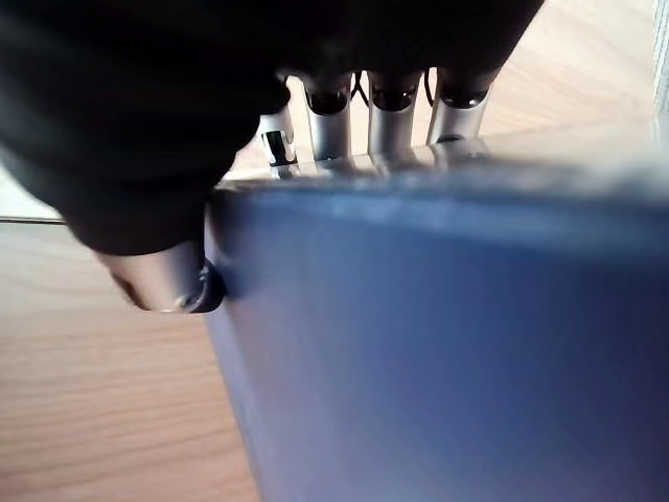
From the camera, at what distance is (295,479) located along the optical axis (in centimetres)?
10.7

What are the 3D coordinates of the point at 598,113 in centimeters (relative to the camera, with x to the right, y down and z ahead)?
(38.0, -21.0, 44.5)

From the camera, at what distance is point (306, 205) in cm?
6.1

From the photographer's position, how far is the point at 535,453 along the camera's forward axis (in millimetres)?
39

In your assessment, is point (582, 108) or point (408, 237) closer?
point (408, 237)

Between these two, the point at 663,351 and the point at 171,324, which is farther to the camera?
the point at 171,324

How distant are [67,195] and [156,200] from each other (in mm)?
15

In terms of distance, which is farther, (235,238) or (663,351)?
(235,238)

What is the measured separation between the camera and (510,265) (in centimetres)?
3.6

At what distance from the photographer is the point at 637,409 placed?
30 mm

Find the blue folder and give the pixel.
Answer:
[439, 345]

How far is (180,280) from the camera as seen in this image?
0.297 feet

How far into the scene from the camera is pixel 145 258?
0.260ft

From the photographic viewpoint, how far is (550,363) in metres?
0.035

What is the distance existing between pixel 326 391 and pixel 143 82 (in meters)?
0.067

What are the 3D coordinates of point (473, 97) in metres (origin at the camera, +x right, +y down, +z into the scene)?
(0.050, -0.055, 0.106)

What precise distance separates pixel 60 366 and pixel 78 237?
24.0 centimetres
